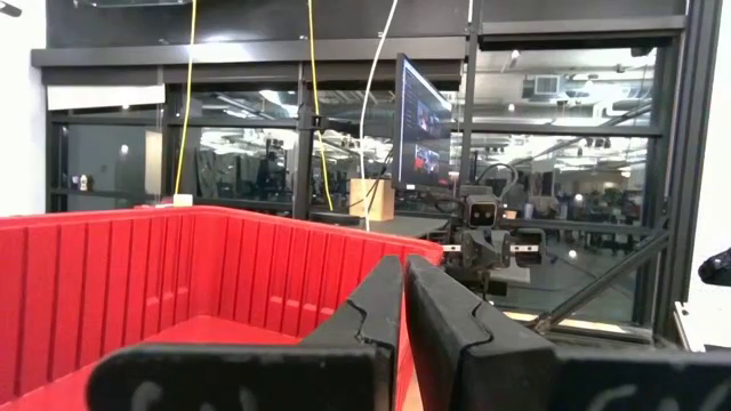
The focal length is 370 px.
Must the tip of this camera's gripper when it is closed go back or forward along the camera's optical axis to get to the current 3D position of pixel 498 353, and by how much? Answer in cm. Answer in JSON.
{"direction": "back", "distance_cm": 5.5}

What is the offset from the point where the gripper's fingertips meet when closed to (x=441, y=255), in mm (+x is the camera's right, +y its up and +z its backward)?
(93, -47, -417)

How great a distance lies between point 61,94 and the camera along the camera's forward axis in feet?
15.144

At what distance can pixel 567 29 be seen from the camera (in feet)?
10.120

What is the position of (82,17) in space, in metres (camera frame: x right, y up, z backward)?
(-3.340, 2.234, -4.269)

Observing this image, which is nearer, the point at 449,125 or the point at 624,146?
the point at 449,125

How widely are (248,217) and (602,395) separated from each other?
677 millimetres

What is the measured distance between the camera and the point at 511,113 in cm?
348.3

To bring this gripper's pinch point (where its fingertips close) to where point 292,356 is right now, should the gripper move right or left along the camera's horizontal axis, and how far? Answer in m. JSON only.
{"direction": "left", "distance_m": 0.017}

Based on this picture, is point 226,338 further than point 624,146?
No

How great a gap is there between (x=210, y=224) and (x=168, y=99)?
4381 mm

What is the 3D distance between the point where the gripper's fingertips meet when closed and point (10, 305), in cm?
48.2

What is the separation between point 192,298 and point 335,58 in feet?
10.655

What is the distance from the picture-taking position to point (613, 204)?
3342 mm

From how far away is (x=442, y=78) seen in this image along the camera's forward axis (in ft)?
11.127

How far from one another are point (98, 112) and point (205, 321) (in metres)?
5.195

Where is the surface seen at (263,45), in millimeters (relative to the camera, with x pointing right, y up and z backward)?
(-1060, 1646, -3692)

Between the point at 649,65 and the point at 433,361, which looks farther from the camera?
the point at 649,65

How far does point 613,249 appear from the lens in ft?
11.031

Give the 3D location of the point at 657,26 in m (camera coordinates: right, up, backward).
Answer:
(2.314, 1.460, -2.930)

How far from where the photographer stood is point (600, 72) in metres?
3.299

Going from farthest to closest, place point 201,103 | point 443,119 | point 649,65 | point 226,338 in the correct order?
1. point 201,103
2. point 649,65
3. point 443,119
4. point 226,338

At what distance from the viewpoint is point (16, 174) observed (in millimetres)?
4285

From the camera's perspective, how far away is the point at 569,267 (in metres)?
3.447

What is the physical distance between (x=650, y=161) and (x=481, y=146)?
4.744 ft

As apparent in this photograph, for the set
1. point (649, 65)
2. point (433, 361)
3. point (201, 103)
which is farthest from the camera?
point (201, 103)

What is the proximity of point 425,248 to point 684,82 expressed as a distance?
1.941ft
